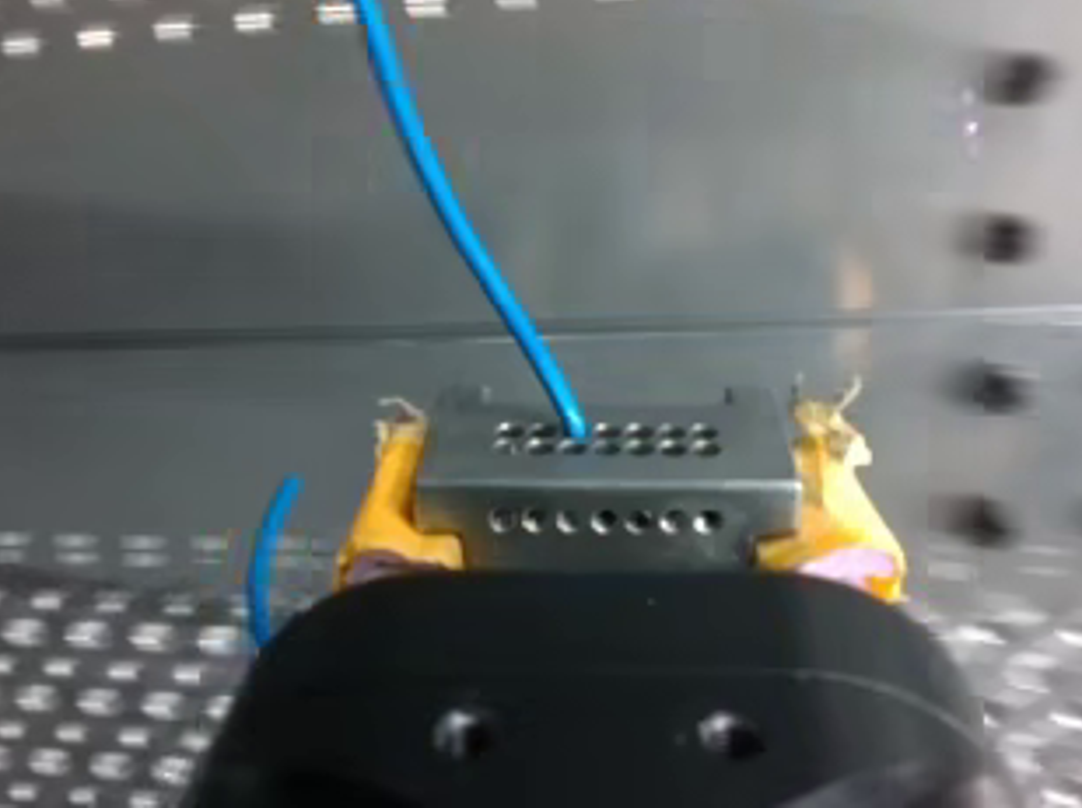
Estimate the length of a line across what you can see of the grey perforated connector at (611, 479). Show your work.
Physical size ≈ 4.1 cm
Endpoints: (418, 479), (796, 479)
Apparent size = 796 − 418 = 378 px
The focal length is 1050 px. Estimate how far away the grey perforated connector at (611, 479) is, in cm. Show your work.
Distance = focal length × physical size / apparent size = 1050 × 4.1 / 378 = 11.4 cm
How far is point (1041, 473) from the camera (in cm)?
24.2
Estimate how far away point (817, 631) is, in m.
0.083
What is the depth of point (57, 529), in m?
0.283
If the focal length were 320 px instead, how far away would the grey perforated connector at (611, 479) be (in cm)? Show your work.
Distance = focal length × physical size / apparent size = 320 × 4.1 / 378 = 3.5 cm
